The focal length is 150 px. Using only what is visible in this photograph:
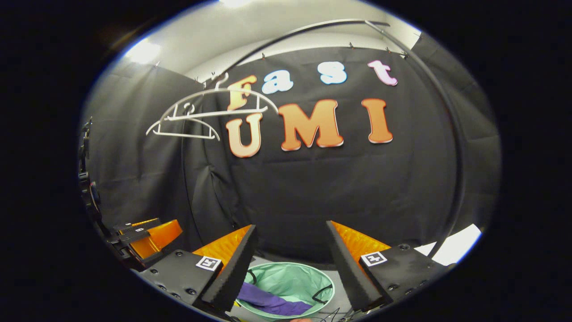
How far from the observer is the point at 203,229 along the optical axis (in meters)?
0.83

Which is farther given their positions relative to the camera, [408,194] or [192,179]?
[192,179]

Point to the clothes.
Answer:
(268, 302)

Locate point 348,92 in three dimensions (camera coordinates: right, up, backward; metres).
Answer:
(0.383, 0.510, -0.737)

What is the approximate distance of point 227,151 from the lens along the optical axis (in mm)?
1048

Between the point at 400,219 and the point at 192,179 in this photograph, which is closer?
the point at 400,219

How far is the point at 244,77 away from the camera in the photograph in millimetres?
975

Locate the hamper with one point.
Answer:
(295, 277)

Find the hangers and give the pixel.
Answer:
[201, 114]

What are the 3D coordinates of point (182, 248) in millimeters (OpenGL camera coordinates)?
(-843, -772, -726)

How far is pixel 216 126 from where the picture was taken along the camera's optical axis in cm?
104.6

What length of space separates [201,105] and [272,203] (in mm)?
1225

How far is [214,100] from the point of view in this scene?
3.470 feet

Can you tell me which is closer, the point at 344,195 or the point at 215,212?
the point at 344,195

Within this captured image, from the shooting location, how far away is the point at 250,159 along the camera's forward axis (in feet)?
3.20

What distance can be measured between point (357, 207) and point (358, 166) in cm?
28.6

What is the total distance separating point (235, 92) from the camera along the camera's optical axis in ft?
3.26

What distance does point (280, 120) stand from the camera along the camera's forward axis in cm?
88.3

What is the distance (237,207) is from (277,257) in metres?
0.57

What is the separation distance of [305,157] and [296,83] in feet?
1.93
